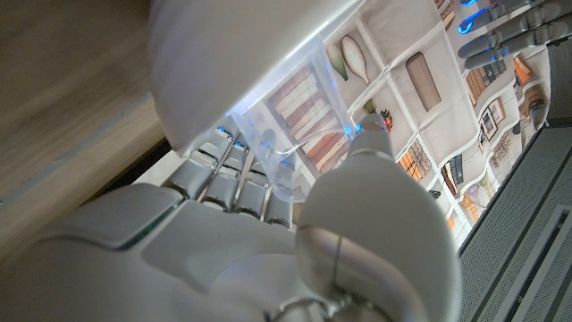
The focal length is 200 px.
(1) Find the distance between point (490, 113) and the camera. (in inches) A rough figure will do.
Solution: Maybe 29 inches.
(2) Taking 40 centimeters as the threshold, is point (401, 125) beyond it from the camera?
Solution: Yes
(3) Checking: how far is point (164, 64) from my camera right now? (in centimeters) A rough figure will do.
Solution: Estimated at 8 centimeters.
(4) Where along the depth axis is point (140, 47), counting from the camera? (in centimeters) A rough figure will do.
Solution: The camera is 12 centimeters from point (140, 47).
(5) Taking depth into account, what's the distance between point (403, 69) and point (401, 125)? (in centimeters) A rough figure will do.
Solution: It comes to 15 centimeters.
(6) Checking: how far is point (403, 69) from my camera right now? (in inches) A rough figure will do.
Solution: About 22 inches from the camera.
